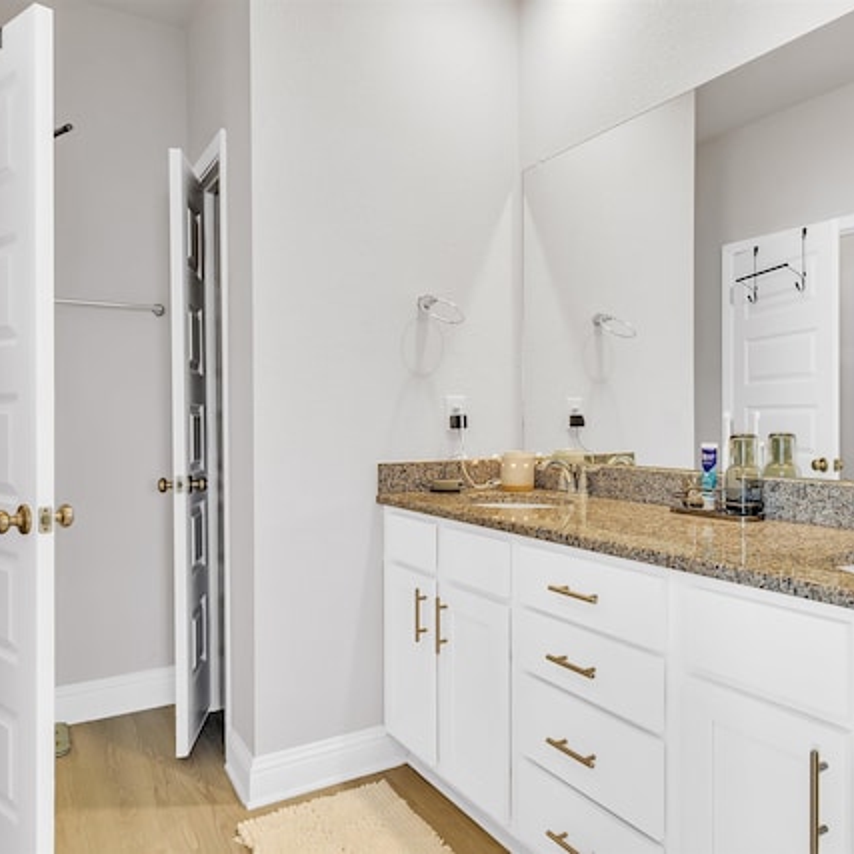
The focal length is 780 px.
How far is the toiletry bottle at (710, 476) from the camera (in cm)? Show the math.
Edges: (708, 442), (708, 510)
Real span ≈ 18.3 cm
Span in the image = 510 − 442 = 68 px
Distance from the camera = focal length × real span / span in the image = 780 × 18.3 / 68 = 209.9 cm
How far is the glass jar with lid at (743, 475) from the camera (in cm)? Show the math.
Edges: (741, 433), (744, 516)
Real span ≈ 21.0 cm
Span in the image = √((744 − 741)² + (516 − 433)²) = 83 px
Distance from the camera = focal length × real span / span in the image = 780 × 21.0 / 83 = 197.3 cm
